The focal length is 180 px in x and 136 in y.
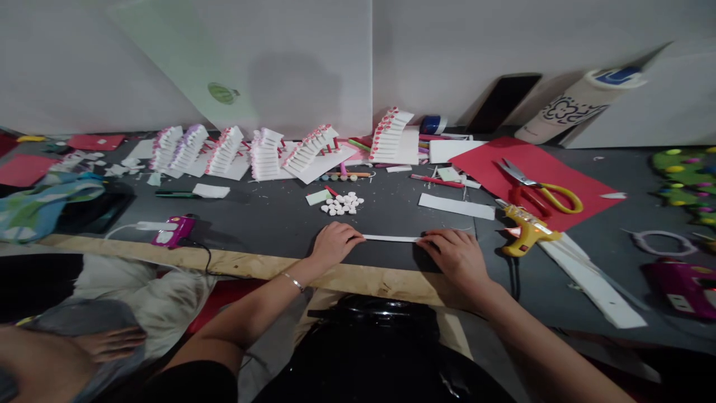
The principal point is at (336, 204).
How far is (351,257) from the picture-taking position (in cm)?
37.9

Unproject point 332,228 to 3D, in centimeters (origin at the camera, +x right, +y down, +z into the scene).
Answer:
(-0.8, 6.7, 37.6)

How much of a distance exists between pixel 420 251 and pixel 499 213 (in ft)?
0.70

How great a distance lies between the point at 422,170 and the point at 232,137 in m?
0.55

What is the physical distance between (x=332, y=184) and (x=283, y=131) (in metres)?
0.27

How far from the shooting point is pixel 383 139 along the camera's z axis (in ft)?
1.52

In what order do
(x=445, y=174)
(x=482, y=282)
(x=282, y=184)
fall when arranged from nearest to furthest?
(x=482, y=282), (x=445, y=174), (x=282, y=184)

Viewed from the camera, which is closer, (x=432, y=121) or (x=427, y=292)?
(x=427, y=292)

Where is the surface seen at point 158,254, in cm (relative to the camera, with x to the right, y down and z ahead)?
(-46.0, 17.1, 45.5)

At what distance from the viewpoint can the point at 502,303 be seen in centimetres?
26.4

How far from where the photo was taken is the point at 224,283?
2.657ft

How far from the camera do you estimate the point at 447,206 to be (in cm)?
40.8

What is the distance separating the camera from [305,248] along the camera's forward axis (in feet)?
1.32

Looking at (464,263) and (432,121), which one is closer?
(464,263)

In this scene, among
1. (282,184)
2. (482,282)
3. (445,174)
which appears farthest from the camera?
(282,184)

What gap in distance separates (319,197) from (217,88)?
1.433 ft

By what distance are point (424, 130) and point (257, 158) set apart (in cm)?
48.4

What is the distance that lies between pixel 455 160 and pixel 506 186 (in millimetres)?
139

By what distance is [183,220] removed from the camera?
0.46m

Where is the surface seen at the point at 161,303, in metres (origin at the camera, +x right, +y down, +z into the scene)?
(-0.532, 0.398, 0.535)

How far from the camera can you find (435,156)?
18.48 inches

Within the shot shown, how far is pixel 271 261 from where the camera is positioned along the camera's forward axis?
1.317 feet

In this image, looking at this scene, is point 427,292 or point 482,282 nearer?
point 482,282
